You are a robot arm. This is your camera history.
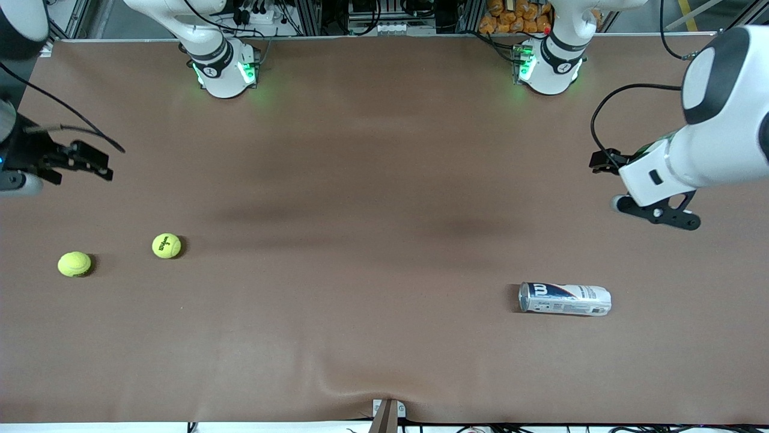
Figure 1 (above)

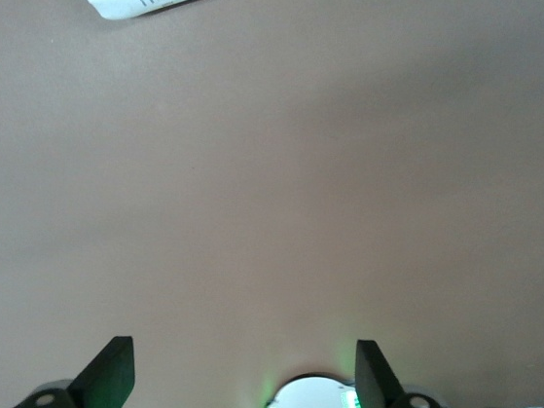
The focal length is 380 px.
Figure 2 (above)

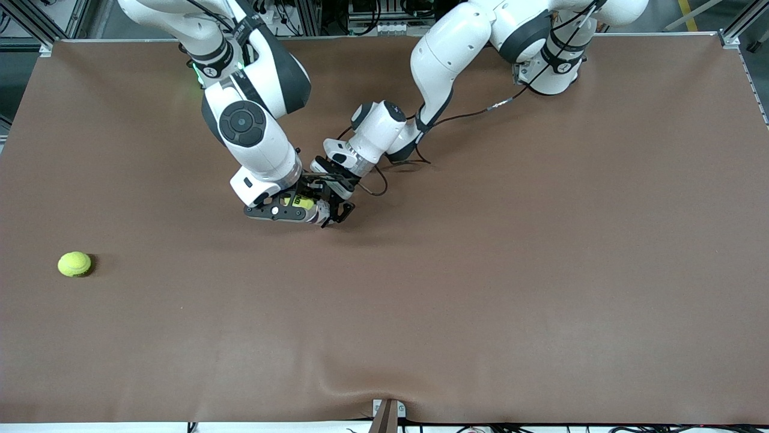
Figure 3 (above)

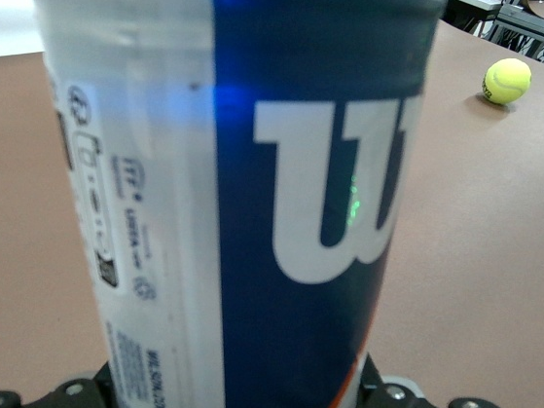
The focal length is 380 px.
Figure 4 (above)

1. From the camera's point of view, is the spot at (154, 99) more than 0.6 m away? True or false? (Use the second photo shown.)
False.
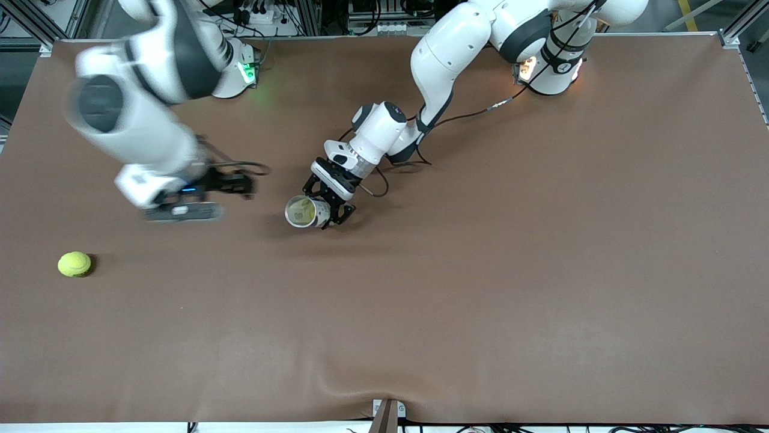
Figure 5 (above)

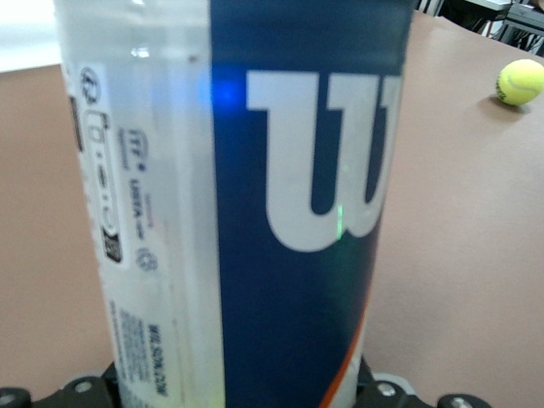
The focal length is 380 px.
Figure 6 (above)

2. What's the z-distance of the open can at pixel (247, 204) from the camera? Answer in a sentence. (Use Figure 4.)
That's 0.064 m.
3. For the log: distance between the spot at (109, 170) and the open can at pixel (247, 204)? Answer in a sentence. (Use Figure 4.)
That's roughly 0.025 m.
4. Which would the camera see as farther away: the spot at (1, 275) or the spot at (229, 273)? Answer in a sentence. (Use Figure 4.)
It's the spot at (1, 275).
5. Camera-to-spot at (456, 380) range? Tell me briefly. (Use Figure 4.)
Looks like 0.239 m.
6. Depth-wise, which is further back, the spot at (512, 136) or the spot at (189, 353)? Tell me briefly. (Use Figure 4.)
Looks like the spot at (512, 136).
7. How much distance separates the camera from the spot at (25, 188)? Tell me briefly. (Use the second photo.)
0.515 m, roughly.
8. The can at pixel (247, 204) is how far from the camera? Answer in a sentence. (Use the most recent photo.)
Its depth is about 0.073 m.
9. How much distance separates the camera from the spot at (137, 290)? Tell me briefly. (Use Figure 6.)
0.083 m from the camera.
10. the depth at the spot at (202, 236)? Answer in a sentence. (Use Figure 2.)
The spot at (202, 236) sits about 0.550 m away.
